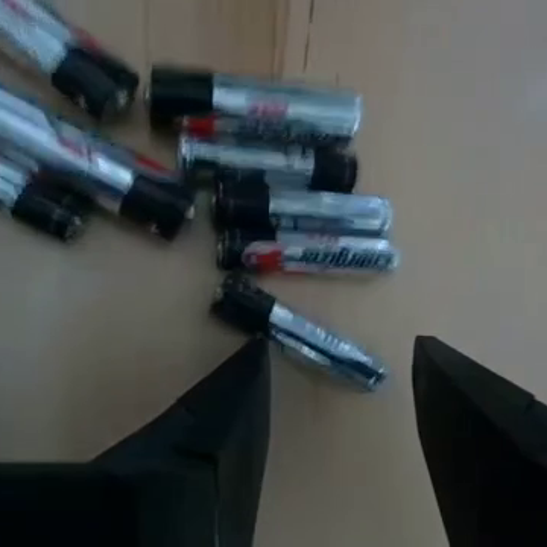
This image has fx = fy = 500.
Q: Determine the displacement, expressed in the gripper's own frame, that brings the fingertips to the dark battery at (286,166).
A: left 1 centimetre / up 4 centimetres / forward 2 centimetres
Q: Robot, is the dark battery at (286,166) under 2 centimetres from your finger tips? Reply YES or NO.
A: NO
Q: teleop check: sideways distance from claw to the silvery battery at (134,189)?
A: left 4 centimetres
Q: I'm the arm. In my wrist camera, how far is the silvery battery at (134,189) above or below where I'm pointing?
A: up 4 centimetres
